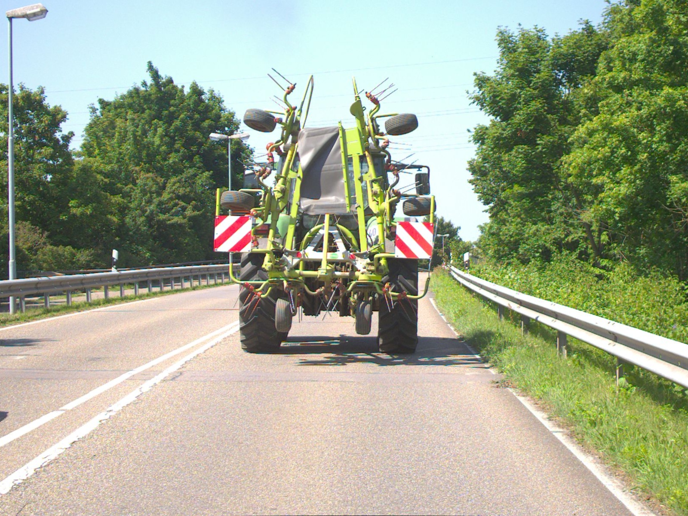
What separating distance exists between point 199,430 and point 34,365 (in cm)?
596

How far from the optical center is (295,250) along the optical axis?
17012 mm

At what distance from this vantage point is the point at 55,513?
8.06 m

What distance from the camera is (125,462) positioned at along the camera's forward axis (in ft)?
32.5

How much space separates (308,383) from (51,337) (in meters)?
7.85

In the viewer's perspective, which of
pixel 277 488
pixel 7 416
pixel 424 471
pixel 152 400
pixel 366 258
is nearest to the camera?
pixel 277 488

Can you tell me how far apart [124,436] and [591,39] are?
105 ft

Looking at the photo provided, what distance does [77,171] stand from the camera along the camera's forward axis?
212ft

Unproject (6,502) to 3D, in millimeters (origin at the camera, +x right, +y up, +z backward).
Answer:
(-1913, -1379, -8368)

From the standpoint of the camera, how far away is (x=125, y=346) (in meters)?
20.1

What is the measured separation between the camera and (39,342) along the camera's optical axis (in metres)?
20.8

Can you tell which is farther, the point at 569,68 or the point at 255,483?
the point at 569,68

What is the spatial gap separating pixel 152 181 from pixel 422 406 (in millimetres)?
59149

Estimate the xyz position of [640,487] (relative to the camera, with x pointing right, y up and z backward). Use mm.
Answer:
(1768, -1363, -8786)

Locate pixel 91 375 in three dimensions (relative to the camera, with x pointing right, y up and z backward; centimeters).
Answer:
(-268, -124, -1563)

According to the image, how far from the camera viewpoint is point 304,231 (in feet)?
60.7

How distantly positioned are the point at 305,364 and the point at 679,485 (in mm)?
9284

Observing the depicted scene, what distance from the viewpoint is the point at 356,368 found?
656 inches

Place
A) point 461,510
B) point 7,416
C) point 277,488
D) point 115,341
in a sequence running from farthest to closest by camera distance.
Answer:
point 115,341
point 7,416
point 277,488
point 461,510

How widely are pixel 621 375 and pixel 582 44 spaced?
91.6 feet

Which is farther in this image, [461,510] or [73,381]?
[73,381]

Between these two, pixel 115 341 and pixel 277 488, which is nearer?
pixel 277 488

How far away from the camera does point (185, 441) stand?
35.6 feet
